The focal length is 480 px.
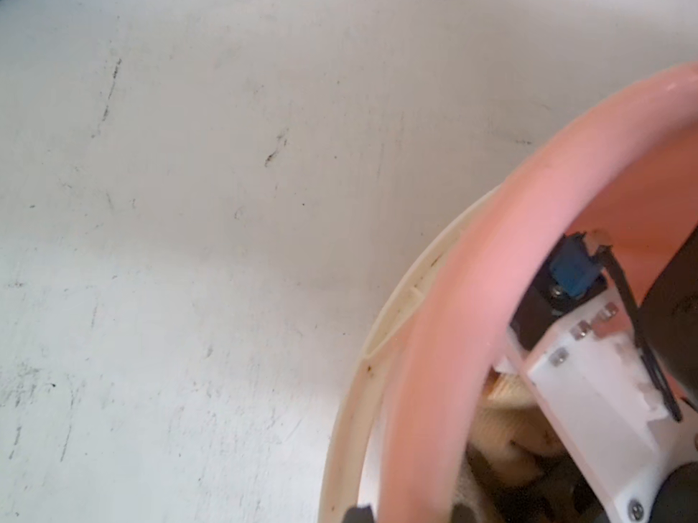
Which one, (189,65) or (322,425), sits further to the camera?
(189,65)

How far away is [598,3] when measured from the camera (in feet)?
1.083

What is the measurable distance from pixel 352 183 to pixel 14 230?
0.580ft

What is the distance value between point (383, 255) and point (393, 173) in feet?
0.160

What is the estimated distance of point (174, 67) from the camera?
11.66 inches

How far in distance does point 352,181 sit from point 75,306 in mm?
158

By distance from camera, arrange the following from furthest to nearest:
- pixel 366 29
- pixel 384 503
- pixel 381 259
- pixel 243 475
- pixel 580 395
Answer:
pixel 366 29 → pixel 381 259 → pixel 243 475 → pixel 580 395 → pixel 384 503

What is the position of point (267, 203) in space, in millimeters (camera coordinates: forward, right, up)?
(284, -44, 31)

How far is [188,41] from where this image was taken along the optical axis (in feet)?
0.984

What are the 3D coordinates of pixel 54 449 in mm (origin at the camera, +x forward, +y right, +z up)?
(253, -139, -85)

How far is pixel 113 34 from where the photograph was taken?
29.7 centimetres

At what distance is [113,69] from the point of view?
0.293 metres

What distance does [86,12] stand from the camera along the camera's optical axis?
0.299 metres

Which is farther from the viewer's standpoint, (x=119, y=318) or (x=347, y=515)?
(x=119, y=318)

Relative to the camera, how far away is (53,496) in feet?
0.819

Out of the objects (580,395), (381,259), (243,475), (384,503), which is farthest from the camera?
(381,259)

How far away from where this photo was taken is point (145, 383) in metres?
0.262

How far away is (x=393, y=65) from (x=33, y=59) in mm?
202

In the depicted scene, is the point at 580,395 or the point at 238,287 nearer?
the point at 580,395

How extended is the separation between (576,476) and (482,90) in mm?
229

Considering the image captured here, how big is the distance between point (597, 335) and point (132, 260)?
232 mm

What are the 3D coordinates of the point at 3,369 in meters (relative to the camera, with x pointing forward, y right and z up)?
(0.259, -0.165, -0.050)

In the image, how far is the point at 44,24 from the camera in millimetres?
296
